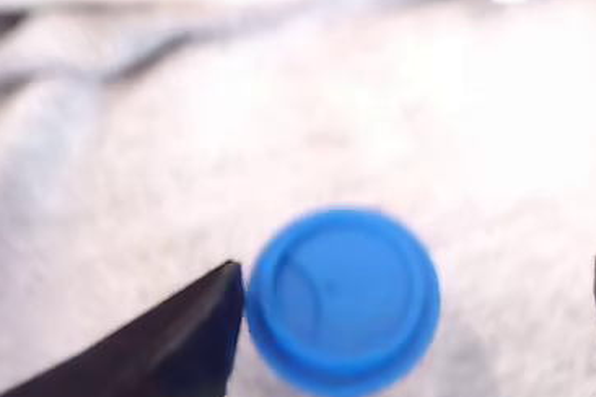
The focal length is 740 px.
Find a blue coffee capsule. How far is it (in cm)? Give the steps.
Position in the image: (342, 300)
Endpoints: (274, 371), (412, 233)
Size in pixels = √((412 - 274)² + (371 - 233)²) = 195 px
Real size ≈ 3.7 cm
Distance from the camera = focal length × real size / size in pixels = 740 × 3.7 / 195 = 14.0 cm
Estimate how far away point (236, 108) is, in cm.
20.8
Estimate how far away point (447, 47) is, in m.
0.226
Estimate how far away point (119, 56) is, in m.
0.201
